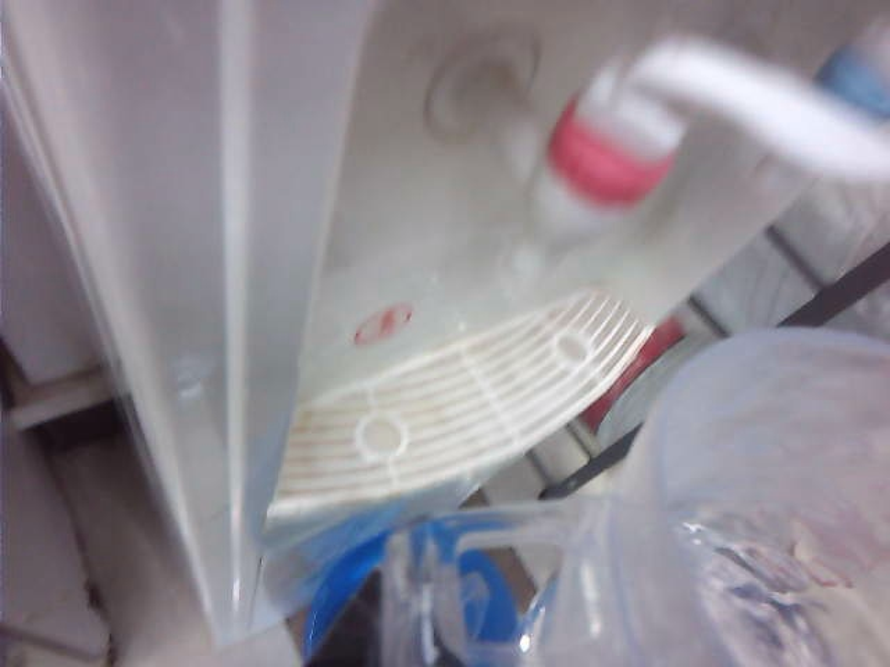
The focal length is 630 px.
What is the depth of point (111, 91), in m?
0.071
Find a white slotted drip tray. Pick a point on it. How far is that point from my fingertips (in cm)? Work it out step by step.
Where the fingertips would meet: pixel (395, 588), depth ~ 9.5 cm
White slotted drip tray: pixel (462, 409), depth ~ 31.4 cm
Forward = object depth - fingertip depth = 31.4 - 9.5 = 21.9 cm
Right of the fingertips ~ 1.2 cm
Down from the fingertips ~ -0.1 cm
Distance = sqrt(forward**2 + right**2 + down**2) = sqrt(21.9**2 + 1.2**2 + (-0.1)**2) = 21.9 cm
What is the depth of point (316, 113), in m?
0.084
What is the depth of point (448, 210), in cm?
20.7
